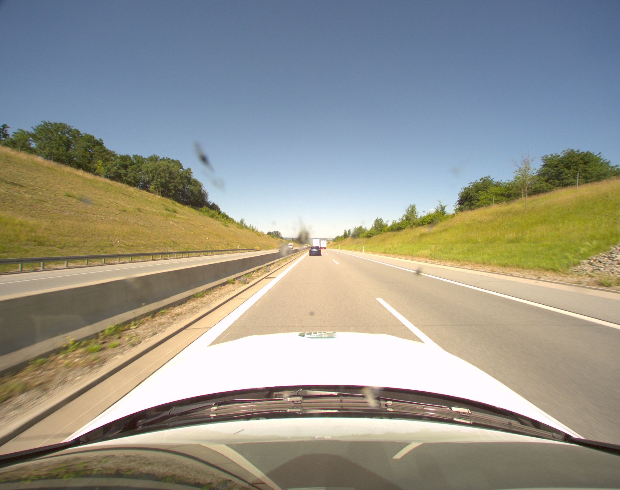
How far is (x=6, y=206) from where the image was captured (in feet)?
67.3

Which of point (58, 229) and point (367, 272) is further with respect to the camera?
point (58, 229)

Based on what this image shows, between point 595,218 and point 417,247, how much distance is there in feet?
50.2

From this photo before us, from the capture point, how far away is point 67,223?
23112 millimetres

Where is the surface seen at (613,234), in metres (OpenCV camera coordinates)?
(14.11, -0.42, 10.94)

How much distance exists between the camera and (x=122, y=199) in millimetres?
45488

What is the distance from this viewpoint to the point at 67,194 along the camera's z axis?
102ft

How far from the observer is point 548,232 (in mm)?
14340

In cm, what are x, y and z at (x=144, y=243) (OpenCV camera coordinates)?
(-2074, -2, 2838)

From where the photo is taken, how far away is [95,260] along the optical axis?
743 inches

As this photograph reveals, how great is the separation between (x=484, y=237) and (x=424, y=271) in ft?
37.2

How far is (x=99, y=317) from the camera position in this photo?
3824 mm

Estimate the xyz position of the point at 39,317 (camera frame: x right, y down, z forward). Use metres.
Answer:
(-3.59, 0.96, 3.03)

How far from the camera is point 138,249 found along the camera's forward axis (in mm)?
25817

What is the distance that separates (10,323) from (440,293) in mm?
8610

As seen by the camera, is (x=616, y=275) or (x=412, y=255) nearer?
(x=616, y=275)

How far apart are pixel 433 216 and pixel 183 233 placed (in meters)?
45.1

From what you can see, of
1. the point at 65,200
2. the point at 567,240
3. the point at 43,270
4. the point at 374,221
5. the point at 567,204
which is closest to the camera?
the point at 567,240

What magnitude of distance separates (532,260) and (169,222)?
54871 mm

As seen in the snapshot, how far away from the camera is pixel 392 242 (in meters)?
38.9

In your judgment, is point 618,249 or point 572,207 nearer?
point 618,249

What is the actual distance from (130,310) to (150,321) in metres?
0.41

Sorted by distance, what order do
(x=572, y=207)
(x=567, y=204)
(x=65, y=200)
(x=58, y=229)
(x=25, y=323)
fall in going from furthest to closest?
(x=65, y=200) → (x=58, y=229) → (x=567, y=204) → (x=572, y=207) → (x=25, y=323)
